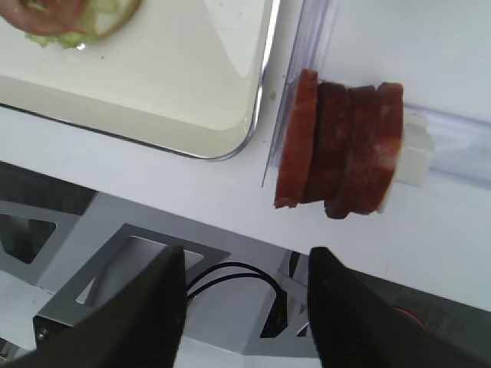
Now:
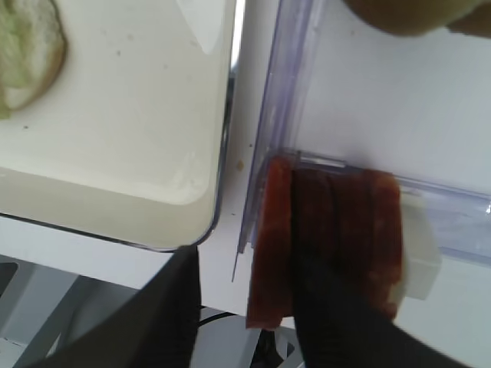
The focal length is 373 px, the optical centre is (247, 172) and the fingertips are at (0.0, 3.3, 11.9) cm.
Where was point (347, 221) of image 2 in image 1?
[360, 109]
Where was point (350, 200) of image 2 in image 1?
[364, 95]
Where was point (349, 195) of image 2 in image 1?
[363, 93]
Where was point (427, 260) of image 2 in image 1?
[422, 149]
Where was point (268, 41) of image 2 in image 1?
out of view
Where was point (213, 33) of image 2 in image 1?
out of view
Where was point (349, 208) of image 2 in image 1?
[362, 100]
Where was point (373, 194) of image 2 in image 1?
[382, 92]
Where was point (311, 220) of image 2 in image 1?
[333, 109]
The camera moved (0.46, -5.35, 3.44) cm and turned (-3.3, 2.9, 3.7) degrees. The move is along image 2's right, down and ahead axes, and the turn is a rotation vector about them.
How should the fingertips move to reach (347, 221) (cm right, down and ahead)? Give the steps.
Same point in image 1: (360, 109)
Lens distortion: small
Without the rotation = (360, 109) rotated by (3.3, -2.9, -3.7) degrees = (336, 81)
Shift in y = 81 - 221 = -140 px
Pixels from centre = 81 - 172 = -91 px
Depth = (focal length * move down - pixels from centre * move ahead) / shift = (373 * (-5.35) - (-91) * 3.44) / (-140) = (-1995.55 - (-313.04)) / (-140) = -1682.51 / (-140) = 12.0 cm
Right of the camera = (x - centre x) * depth / focal length = (347 - 247) * 12.0 / 373 = 3.2 cm
Down from the camera = (y - centre y) * depth / focal length = (221 - 172) * 12.0 / 373 = 1.6 cm
Offset = (right, down, depth) - fingertips = (3.2, 1.6, 12.0) - (0.0, 3.3, 11.9) = (3.2, -1.7, 0.1) cm
Between the fingers? maybe
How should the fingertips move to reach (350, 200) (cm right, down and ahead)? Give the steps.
Same point in image 1: (364, 95)
Lens distortion: small
Without the rotation = (364, 95) rotated by (3.3, -2.9, -3.7) degrees = (339, 67)
Shift in y = 67 - 200 = -133 px
Pixels from centre = 67 - 172 = -105 px
Depth = (focal length * move down - pixels from centre * move ahead) / shift = (373 * (-5.35) - (-105) * 3.44) / (-133) = (-1995.55 - (-361.2)) / (-133) = -1634.35 / (-133) = 12.3 cm
Right of the camera = (x - centre x) * depth / focal length = (350 - 247) * 12.3 / 373 = 3.4 cm
Down from the camera = (y - centre y) * depth / focal length = (200 - 172) * 12.3 / 373 = 0.9 cm
Offset = (right, down, depth) - fingertips = (3.4, 0.9, 12.3) - (0.0, 3.3, 11.9) = (3.4, -2.4, 0.4) cm
Between the fingers? no
